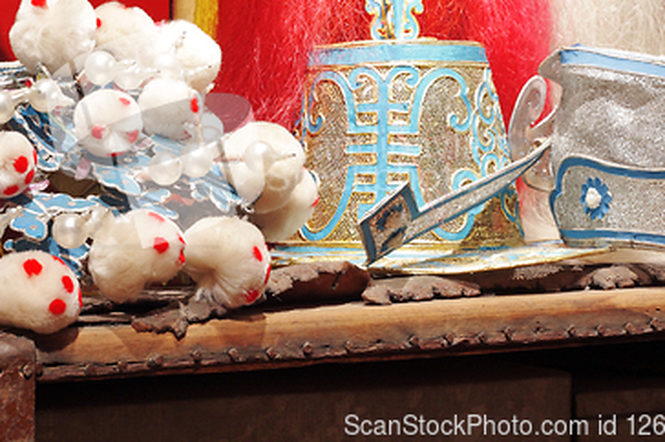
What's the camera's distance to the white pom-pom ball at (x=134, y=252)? Approximately 923mm.
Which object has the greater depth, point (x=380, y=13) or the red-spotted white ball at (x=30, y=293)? I'd go with point (x=380, y=13).
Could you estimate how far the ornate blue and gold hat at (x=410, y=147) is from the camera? Its depth is about 1163mm.
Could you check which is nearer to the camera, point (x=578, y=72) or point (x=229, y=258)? Point (x=229, y=258) is nearer.
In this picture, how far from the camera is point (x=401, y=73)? I'd estimate 1170mm.
